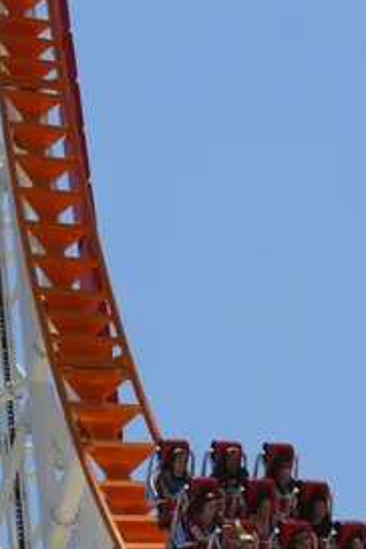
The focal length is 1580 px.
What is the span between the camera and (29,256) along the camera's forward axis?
49.1ft

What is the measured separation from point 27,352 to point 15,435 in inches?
35.2

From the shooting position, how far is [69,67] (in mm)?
17057

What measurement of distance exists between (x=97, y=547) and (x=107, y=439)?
0.96 metres

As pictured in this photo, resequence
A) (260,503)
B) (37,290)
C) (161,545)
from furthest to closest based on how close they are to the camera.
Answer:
1. (37,290)
2. (161,545)
3. (260,503)

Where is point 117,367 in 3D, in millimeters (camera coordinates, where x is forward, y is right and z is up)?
(14512, -599, -848)

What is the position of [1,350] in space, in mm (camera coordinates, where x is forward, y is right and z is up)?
(16204, -1867, -784)

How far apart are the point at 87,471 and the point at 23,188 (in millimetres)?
3820

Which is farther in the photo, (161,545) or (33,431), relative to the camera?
(33,431)

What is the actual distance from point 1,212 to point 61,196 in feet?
3.21

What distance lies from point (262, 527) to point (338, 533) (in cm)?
50

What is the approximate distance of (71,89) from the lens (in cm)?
1689

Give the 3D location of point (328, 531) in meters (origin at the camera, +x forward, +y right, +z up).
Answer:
(10.44, 0.95, -1.69)

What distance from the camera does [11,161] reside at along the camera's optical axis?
51.3 feet

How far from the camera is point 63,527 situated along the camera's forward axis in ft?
45.8

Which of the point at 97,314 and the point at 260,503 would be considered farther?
the point at 97,314

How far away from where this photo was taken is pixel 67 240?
1570 centimetres

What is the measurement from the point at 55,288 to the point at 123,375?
123 centimetres

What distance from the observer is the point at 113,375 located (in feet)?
47.4

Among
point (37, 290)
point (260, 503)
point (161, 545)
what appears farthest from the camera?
point (37, 290)

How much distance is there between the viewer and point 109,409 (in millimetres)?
14115

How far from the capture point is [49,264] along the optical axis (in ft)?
50.1

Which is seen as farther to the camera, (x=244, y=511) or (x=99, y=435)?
(x=99, y=435)
